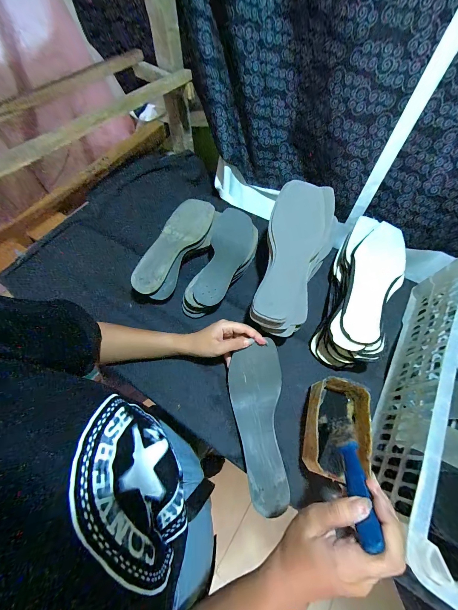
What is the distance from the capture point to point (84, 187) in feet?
1.968

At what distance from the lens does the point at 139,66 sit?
23.40 inches

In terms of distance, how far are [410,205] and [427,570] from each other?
59.2 centimetres

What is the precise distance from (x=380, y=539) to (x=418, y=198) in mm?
590

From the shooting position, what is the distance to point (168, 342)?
379 mm

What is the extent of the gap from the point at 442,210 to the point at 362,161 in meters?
0.199

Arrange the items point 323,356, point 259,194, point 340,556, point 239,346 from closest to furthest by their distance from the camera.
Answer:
1. point 340,556
2. point 239,346
3. point 323,356
4. point 259,194

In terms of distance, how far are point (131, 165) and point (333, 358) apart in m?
0.713

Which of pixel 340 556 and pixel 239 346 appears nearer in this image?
pixel 340 556

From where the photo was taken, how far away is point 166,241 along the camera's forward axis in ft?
1.595

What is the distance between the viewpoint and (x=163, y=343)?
37.9cm

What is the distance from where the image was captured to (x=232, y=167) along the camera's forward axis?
0.630 metres

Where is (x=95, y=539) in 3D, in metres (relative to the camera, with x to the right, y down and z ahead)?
(-0.099, 0.173, 0.173)

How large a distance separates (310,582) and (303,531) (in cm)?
3.3

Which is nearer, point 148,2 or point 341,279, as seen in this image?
point 341,279

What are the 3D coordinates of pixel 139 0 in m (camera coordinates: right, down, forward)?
(-0.177, -0.595, 0.463)

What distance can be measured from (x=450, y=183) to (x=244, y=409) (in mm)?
572

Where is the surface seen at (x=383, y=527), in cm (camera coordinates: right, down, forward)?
(11.7, 16.9, 18.0)

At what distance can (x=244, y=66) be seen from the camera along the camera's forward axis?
1.671 feet

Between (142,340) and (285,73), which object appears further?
(285,73)

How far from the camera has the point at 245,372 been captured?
0.386 metres

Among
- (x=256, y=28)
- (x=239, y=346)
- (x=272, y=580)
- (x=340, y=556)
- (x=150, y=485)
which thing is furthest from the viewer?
(x=256, y=28)

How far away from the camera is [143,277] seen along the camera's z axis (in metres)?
0.444
